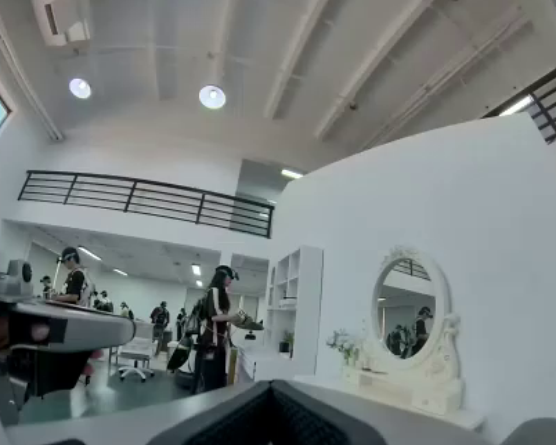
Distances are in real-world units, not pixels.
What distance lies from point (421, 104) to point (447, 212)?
4.693 m

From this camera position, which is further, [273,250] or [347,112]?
[347,112]

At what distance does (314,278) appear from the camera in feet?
6.525

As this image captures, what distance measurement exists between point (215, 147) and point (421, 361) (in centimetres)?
538.2

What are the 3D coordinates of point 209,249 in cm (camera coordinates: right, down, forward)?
(-131.6, 48.6, 389.8)

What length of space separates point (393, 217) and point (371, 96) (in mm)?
4412

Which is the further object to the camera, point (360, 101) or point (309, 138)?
point (309, 138)

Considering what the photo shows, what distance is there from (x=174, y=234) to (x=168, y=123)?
2.857 meters

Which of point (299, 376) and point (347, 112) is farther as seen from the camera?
point (347, 112)

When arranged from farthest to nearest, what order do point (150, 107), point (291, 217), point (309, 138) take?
point (309, 138)
point (150, 107)
point (291, 217)

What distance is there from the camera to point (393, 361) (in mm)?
907

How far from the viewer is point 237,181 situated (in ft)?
15.760

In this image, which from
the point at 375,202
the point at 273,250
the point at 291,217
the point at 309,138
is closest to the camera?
the point at 375,202

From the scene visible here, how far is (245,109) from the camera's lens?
4889mm

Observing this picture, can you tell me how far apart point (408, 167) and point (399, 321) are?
99.0 centimetres

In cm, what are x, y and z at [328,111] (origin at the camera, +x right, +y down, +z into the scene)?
(119.0, -270.1, 495.1)

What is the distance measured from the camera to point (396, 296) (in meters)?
1.128

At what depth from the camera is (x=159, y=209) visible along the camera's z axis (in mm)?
3896

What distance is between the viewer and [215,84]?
390.9 cm

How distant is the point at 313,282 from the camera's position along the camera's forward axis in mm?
1968

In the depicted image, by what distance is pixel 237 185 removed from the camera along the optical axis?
4775 mm

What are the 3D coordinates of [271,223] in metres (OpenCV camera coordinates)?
(-0.133, 0.010, 4.604)

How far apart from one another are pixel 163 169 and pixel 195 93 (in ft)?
5.980
